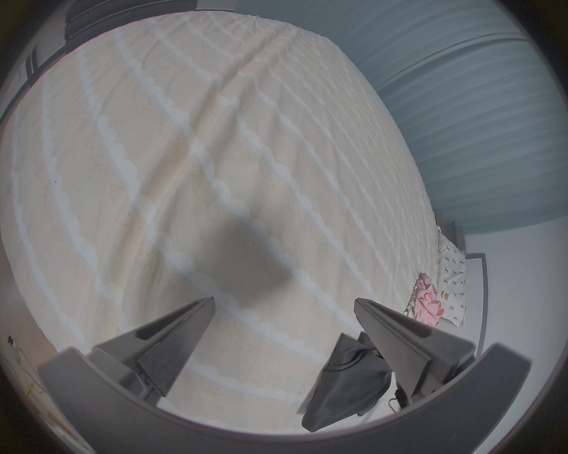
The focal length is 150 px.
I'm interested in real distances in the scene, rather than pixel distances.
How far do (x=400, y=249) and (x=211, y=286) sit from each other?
0.48 m

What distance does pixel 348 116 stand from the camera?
0.33 m

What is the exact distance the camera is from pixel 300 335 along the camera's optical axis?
0.18 meters

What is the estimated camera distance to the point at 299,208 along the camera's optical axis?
19.9cm

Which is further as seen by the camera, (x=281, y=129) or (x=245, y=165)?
(x=281, y=129)

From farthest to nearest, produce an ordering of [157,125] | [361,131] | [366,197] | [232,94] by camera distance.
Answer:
[361,131] > [366,197] > [232,94] > [157,125]

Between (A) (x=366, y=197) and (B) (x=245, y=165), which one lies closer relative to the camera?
(B) (x=245, y=165)

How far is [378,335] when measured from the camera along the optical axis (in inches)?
2.40

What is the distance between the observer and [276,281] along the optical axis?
0.17 metres

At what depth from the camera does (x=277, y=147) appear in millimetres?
192

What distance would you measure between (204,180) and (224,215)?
4.0 cm

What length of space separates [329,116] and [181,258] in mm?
359

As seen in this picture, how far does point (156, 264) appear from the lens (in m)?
0.11

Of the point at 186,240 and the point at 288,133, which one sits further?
the point at 288,133

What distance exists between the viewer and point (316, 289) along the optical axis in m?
0.20

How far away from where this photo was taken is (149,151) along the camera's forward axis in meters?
0.11

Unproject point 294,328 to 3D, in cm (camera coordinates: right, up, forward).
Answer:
(1.5, -12.9, 17.2)

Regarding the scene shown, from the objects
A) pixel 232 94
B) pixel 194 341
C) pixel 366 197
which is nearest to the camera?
pixel 194 341

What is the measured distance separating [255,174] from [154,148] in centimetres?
11.0

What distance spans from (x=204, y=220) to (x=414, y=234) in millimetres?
695

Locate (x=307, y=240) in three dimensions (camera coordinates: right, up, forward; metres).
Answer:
(0.032, -0.018, 0.199)

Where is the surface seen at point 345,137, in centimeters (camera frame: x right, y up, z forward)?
(14.1, 19.9, 29.7)

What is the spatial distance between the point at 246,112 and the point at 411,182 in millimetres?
780
